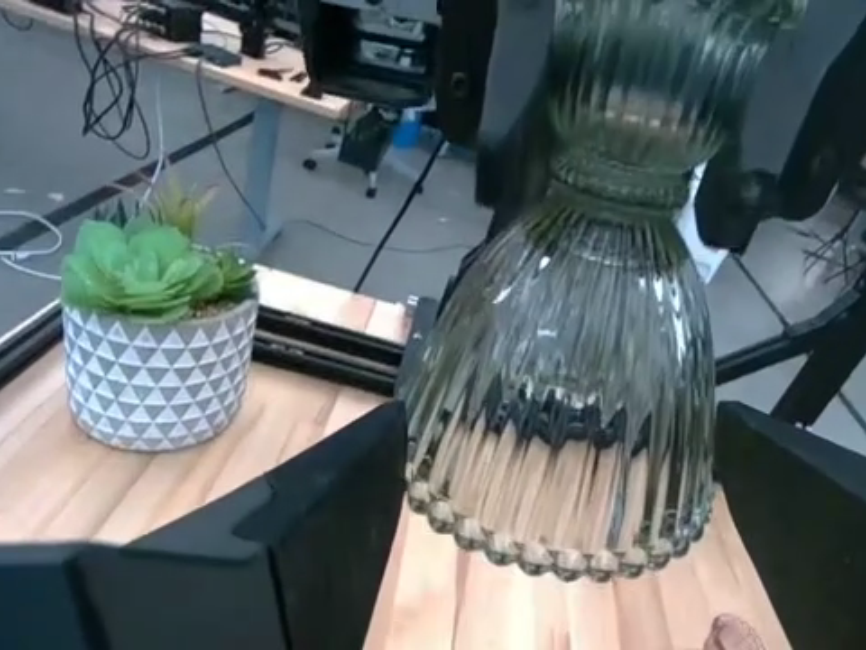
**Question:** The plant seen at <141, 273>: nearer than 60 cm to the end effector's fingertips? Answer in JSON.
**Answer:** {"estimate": true}

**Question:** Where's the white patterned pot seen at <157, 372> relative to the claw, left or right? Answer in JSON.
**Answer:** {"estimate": "left"}

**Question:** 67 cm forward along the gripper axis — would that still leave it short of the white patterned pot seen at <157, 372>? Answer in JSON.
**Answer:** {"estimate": false}

